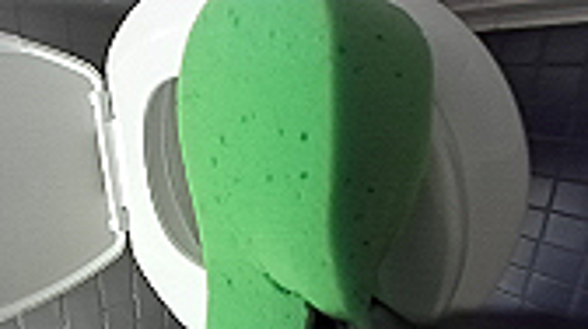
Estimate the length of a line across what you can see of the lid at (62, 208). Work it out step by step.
Real span ≈ 32.0 cm
Edge pixels: (62, 292), (63, 57)
Span in the image = √((63 - 62)² + (292 - 57)²) = 235 px
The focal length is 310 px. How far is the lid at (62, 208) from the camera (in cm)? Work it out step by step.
Depth = focal length × real span / span in the image = 310 × 32.0 / 235 = 42.2 cm
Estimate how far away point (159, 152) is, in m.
0.42
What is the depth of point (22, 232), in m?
0.40
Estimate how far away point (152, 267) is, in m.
0.42
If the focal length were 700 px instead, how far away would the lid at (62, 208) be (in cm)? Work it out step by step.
Depth = focal length × real span / span in the image = 700 × 32.0 / 235 = 95.3 cm
